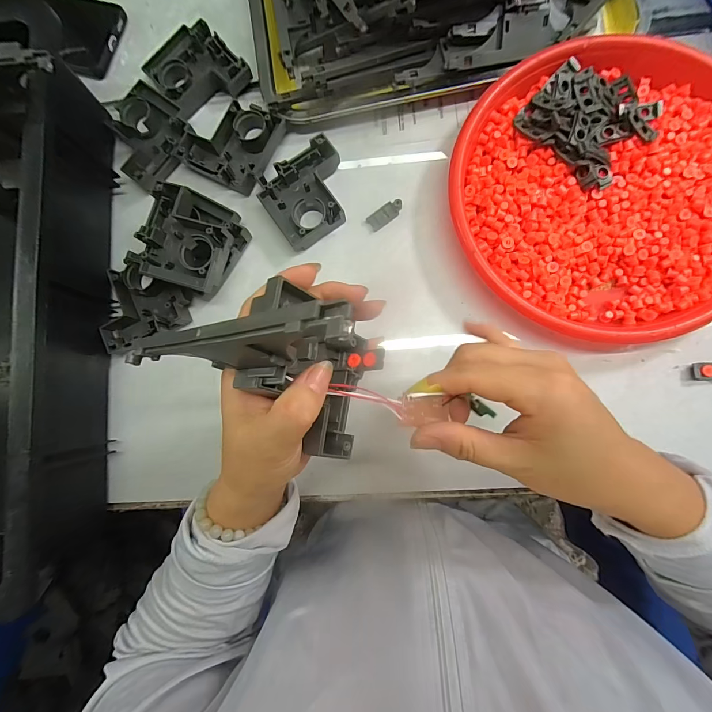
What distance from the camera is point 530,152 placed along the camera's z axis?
0.29 metres

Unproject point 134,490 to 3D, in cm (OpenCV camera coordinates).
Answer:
(-21.4, 13.0, 33.1)

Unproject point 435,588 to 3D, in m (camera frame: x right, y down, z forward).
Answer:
(0.047, 0.137, 0.203)

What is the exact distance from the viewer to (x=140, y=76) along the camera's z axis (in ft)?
1.12

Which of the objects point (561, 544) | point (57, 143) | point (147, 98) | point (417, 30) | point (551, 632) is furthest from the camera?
point (561, 544)

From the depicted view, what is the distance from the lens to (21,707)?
59.6 centimetres

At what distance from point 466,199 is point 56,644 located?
97.8 cm

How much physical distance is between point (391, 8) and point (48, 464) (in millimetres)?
430

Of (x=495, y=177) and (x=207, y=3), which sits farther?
(x=207, y=3)

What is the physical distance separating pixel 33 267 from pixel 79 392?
102mm

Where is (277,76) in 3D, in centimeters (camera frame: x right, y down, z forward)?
(-7.5, -26.7, 32.7)

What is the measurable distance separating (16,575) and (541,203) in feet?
1.54

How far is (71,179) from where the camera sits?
0.918 ft

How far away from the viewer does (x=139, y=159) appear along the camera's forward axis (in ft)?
1.09

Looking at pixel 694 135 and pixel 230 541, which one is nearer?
pixel 230 541

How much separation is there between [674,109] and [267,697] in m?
0.51

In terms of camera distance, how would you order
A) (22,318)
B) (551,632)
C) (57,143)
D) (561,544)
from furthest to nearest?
1. (561,544)
2. (57,143)
3. (22,318)
4. (551,632)

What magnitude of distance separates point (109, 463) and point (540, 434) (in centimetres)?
35.9

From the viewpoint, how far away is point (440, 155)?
1.040 feet

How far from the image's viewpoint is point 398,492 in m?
0.30

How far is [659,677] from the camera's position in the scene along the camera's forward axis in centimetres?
16.4

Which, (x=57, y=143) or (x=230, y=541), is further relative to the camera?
(x=57, y=143)

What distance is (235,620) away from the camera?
0.26 m
